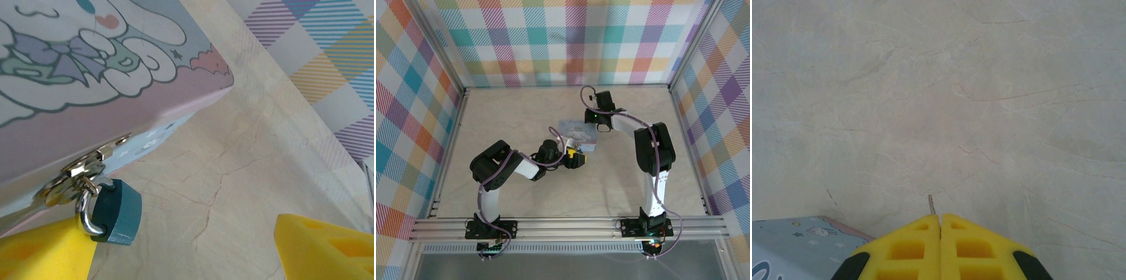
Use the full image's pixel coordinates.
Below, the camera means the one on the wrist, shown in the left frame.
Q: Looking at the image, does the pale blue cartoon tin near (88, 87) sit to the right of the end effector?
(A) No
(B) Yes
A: A
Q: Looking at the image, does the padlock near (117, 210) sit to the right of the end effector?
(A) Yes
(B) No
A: B
